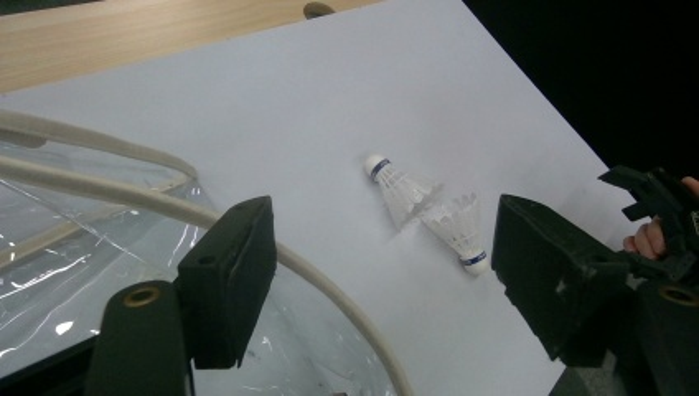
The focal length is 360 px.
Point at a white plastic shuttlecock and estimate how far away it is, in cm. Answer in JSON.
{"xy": [450, 218], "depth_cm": 34.4}
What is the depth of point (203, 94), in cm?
35.1
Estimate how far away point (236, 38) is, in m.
0.391
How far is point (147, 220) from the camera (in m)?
0.290
